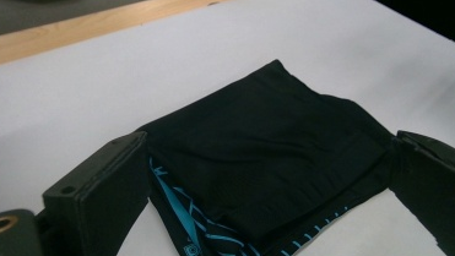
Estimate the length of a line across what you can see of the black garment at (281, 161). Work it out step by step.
Actual size ≈ 21.0 cm
Endpoints: (164, 220), (371, 117)
Size in pixels = √((371 − 164)² + (220 − 117)²) = 231 px
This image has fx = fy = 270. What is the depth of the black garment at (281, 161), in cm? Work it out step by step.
Depth = focal length × actual size ÷ size in pixels = 270 × 21.0 ÷ 231 = 24.5 cm
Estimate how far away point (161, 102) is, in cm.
28.2
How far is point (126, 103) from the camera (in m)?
0.277
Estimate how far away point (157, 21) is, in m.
0.378
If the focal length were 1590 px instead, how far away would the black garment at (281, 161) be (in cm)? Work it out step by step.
Depth = focal length × actual size ÷ size in pixels = 1590 × 21.0 ÷ 231 = 144.5 cm
